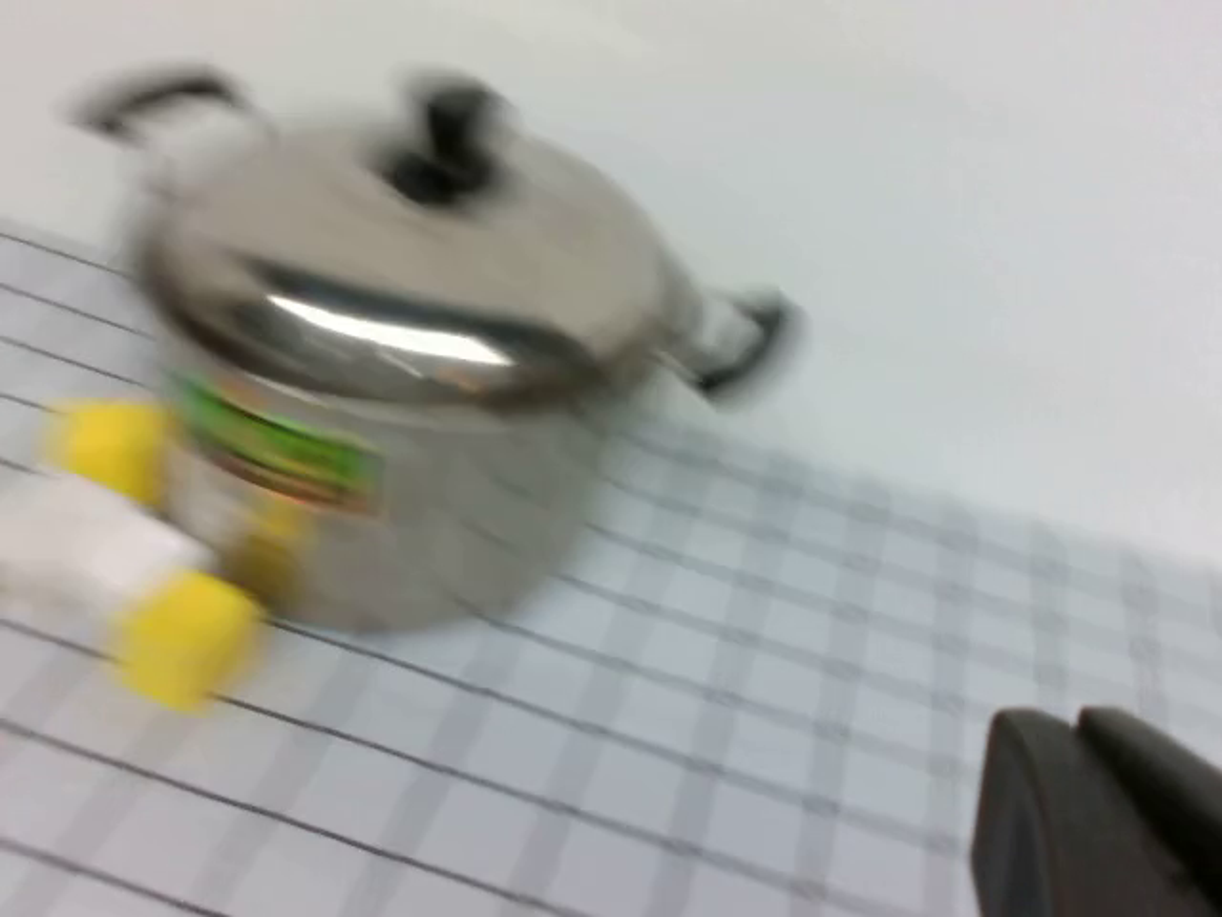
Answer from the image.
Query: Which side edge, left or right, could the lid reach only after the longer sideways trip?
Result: right
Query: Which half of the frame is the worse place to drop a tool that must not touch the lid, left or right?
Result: left
